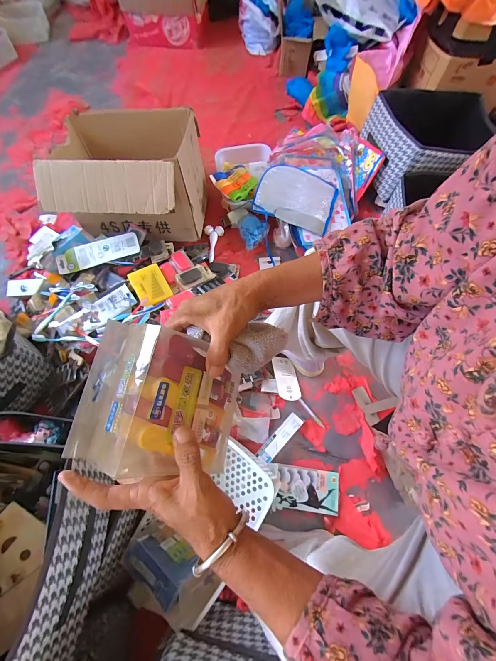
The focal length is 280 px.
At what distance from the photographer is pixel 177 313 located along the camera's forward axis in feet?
0.975

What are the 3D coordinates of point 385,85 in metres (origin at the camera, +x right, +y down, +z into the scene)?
(0.560, -0.998, 1.132)

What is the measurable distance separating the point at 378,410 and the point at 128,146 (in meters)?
1.072

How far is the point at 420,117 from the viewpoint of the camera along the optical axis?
3.283 ft

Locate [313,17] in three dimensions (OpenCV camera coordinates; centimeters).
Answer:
(29.3, -140.4, 124.5)

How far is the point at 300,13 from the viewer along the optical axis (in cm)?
124.3

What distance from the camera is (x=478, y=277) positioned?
202mm

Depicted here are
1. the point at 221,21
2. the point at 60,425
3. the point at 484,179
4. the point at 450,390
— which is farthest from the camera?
the point at 221,21

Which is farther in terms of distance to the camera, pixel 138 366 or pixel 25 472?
pixel 25 472

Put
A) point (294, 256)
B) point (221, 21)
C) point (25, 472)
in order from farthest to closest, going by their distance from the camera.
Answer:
point (221, 21), point (294, 256), point (25, 472)

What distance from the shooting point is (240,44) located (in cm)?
144.1

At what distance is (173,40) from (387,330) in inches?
73.11

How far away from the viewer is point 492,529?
0.559 ft

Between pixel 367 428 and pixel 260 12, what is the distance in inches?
71.72

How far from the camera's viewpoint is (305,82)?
1.240 m

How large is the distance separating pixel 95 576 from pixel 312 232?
97.1cm

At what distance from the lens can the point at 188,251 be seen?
93.6 centimetres

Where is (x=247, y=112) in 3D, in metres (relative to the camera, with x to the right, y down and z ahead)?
(-0.001, -0.960, 1.225)

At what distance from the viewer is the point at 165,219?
0.853 metres

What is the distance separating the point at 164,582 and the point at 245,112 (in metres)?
1.583

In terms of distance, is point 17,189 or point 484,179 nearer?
point 484,179

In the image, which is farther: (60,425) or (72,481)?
(60,425)

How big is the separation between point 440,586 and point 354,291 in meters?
0.305
